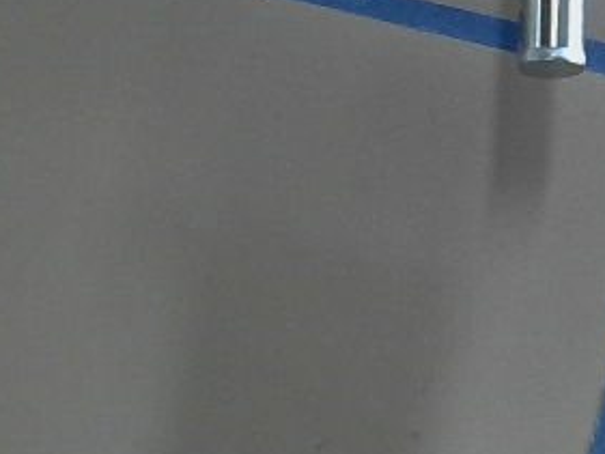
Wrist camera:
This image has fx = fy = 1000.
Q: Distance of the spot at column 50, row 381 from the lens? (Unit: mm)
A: approx. 358 mm
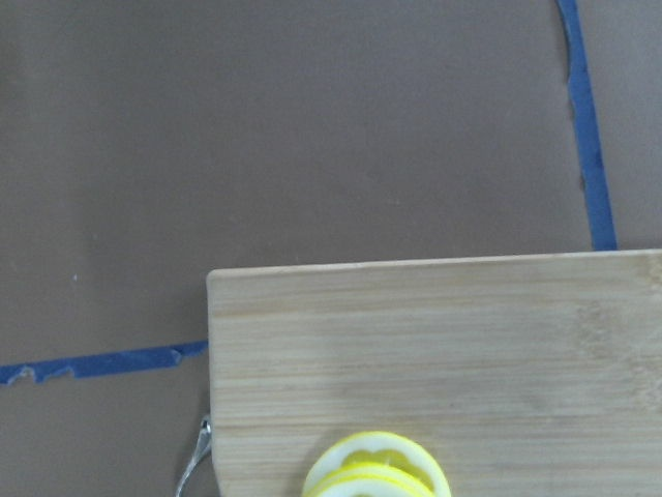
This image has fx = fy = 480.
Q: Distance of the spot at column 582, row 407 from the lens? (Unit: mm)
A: approx. 190 mm
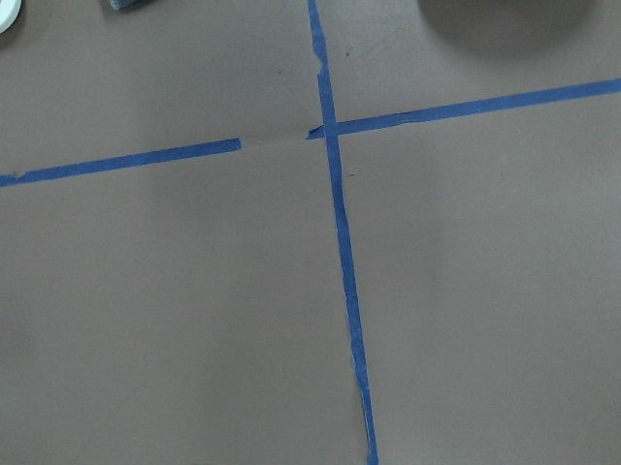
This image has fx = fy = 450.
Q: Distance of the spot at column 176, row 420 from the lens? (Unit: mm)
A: approx. 356 mm
